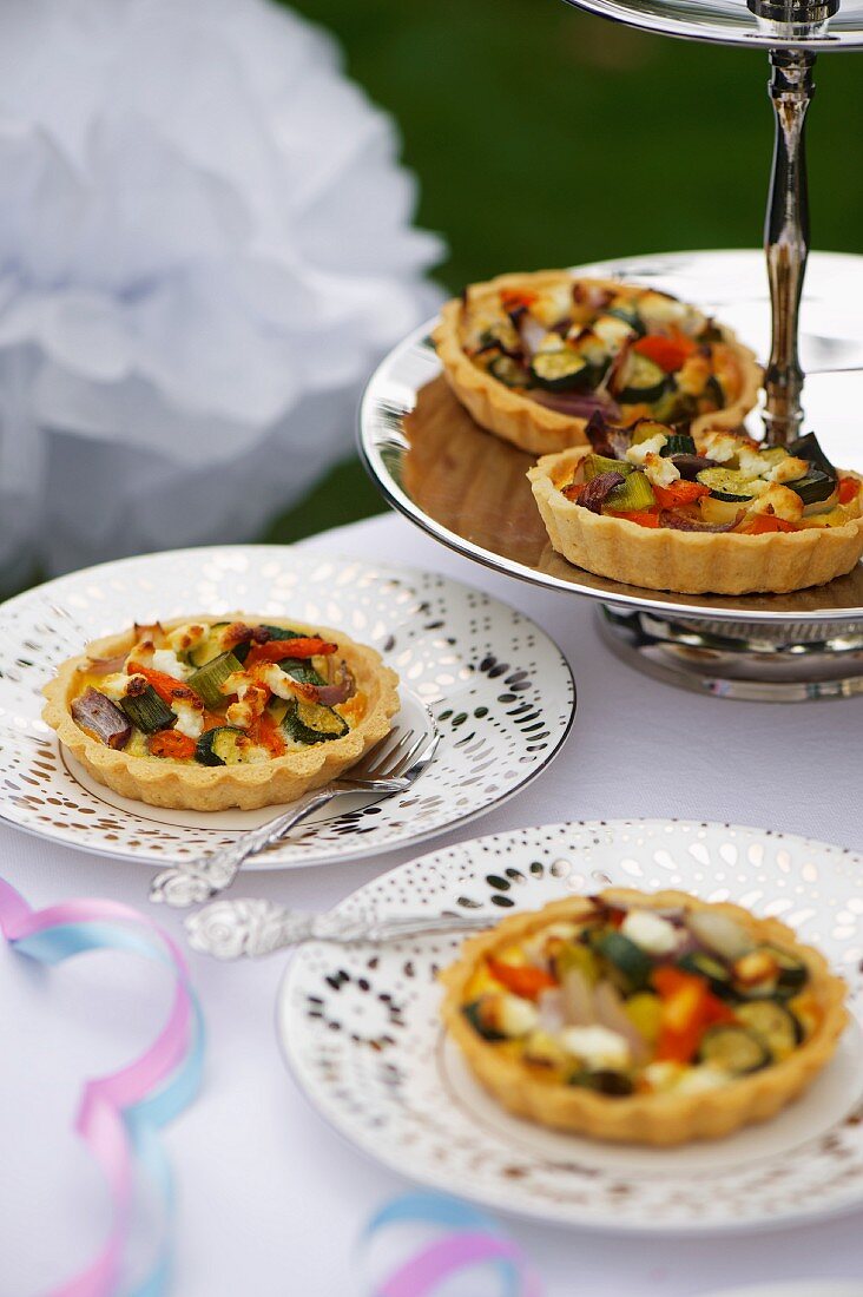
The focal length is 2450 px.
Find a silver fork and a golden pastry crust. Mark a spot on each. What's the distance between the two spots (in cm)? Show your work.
Silver fork: pixel (305, 926), depth ~ 70.4 cm
Golden pastry crust: pixel (666, 1105), depth ~ 63.8 cm
Gap across the image ~ 10.5 cm
Depth gap = 70.4 - 63.8 = 6.6 cm
Total distance = sqrt(gap across the image**2 + depth gap**2) = sqrt(10.5**2 + 6.6**2) = 12.4 cm
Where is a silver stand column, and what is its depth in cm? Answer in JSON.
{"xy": [788, 241], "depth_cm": 92.0}
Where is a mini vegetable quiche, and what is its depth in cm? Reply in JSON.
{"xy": [644, 1016], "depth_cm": 65.8}
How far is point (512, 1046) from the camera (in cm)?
66.1
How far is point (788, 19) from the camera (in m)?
0.860
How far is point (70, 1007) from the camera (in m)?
0.739
